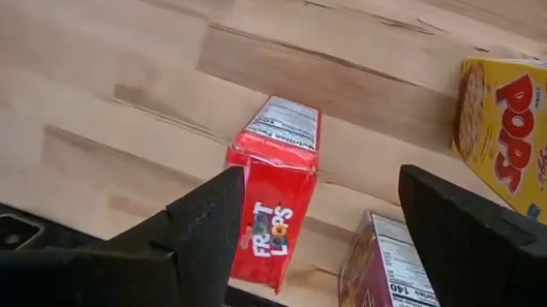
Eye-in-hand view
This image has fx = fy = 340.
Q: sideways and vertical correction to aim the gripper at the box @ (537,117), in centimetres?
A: right 10.5 and up 0.3
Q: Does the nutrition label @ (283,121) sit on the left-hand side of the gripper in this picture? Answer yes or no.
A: yes
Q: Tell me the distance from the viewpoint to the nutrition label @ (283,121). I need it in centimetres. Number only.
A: 19.0
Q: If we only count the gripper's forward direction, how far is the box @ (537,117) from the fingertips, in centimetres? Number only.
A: 5.2
